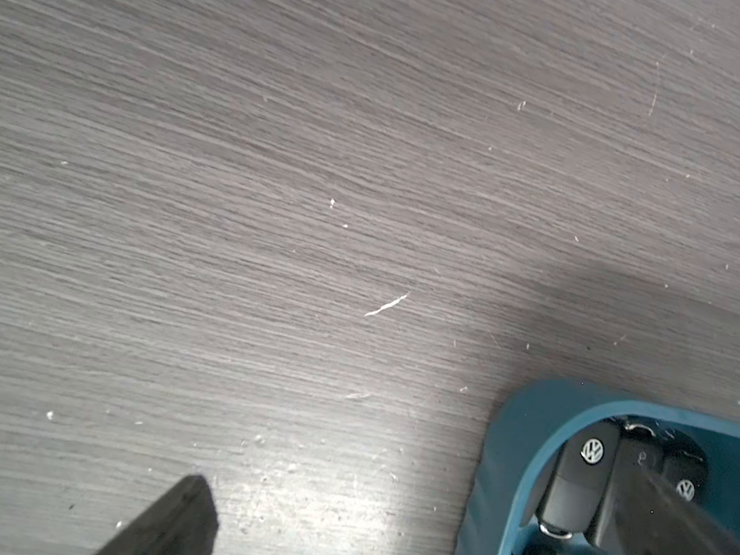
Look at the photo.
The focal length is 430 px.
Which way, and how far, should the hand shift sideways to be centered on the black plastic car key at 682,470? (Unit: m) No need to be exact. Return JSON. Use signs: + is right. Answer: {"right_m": 0.15}
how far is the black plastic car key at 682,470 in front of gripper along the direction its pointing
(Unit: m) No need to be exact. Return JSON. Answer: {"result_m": 0.10}
